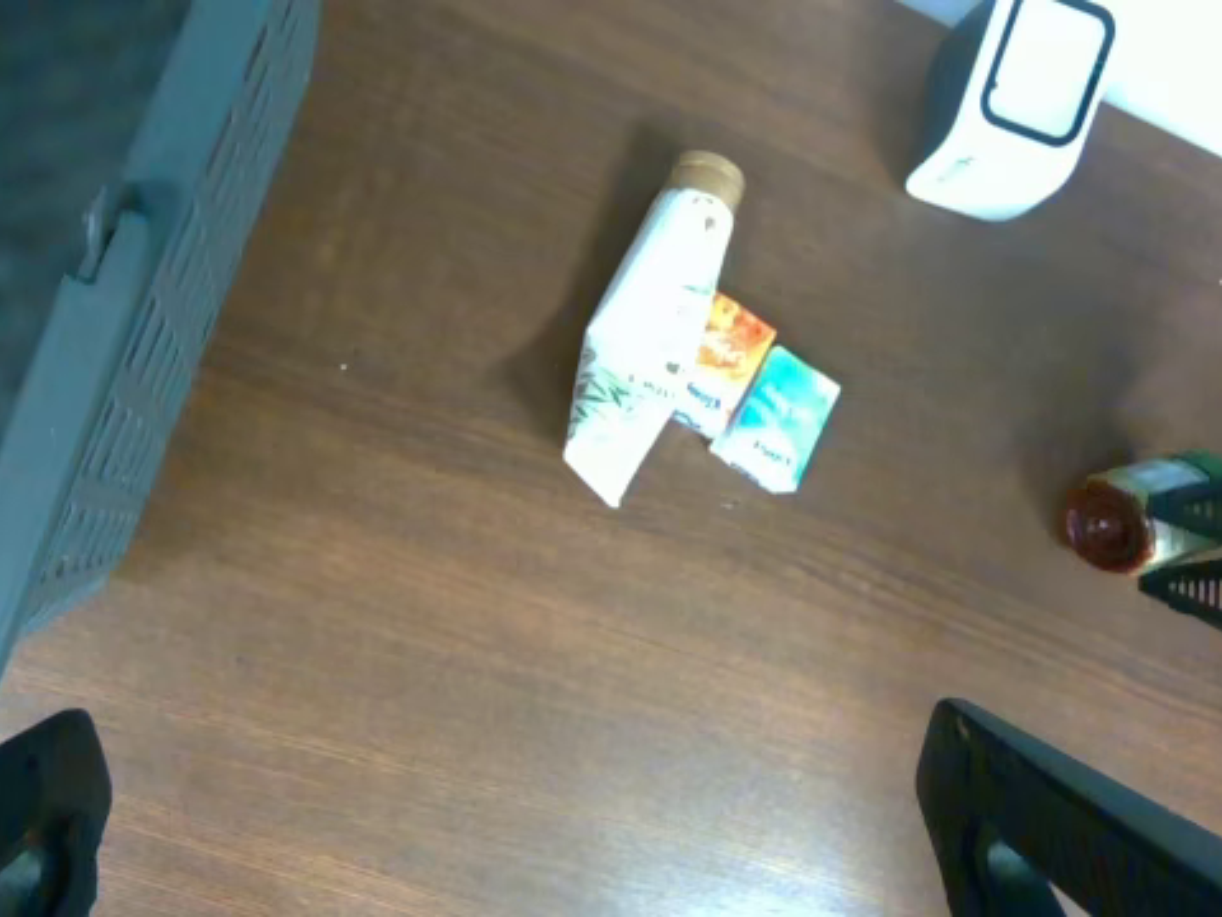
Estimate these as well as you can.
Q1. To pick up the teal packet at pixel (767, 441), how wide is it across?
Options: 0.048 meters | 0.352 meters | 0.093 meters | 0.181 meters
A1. 0.048 meters

